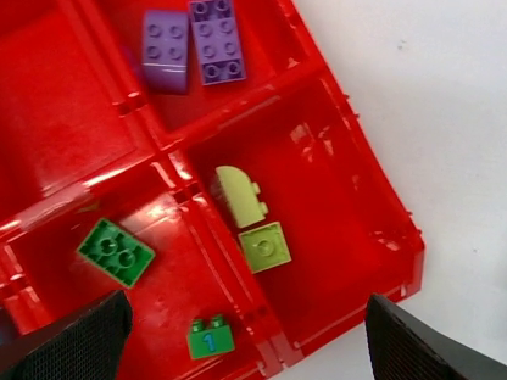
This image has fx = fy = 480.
[request] If the green brick at (110, 247) were pushed sideways toward the image's middle, would it go right or left?
[reply] right
[request] If you widened the canvas to add room next to the purple brick at (212, 16) on the side away from the green brick at (110, 247), which edge would you extend, left or right?
[reply] right
